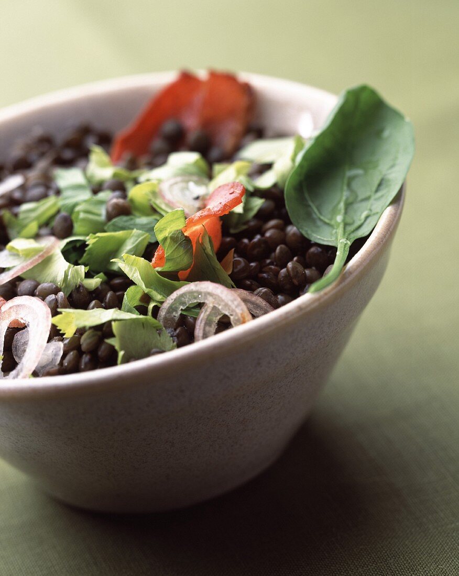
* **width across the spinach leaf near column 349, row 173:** 2.8 centimetres.
